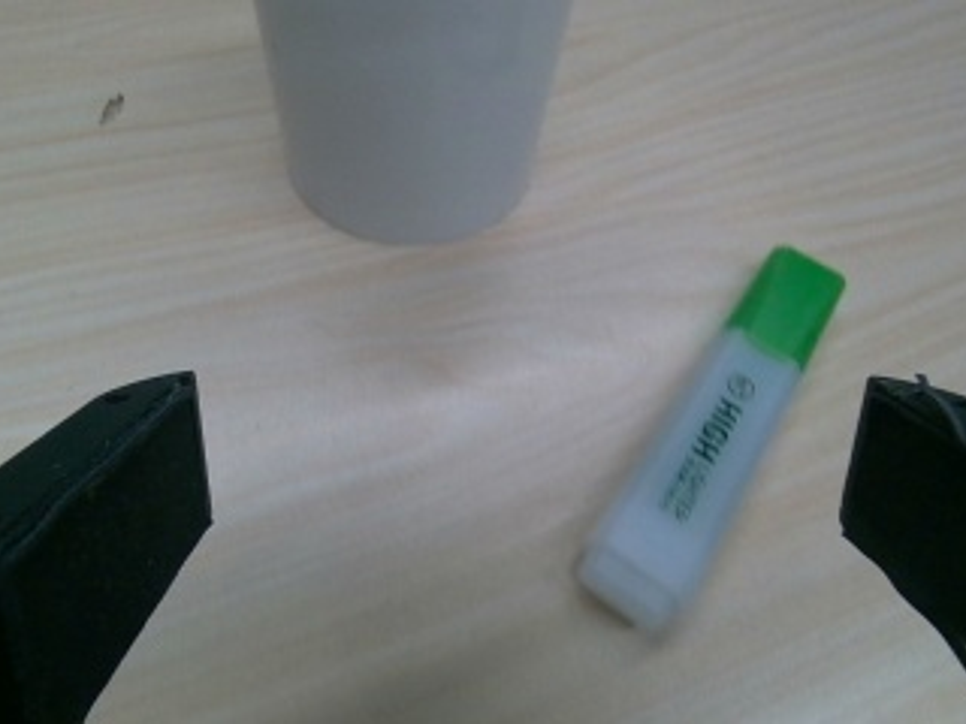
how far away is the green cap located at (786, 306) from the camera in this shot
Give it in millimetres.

184

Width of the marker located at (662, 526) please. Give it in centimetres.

2.3

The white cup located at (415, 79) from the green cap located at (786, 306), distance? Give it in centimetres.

11.8

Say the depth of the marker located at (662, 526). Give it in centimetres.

14.6

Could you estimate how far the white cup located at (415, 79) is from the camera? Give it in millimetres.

155

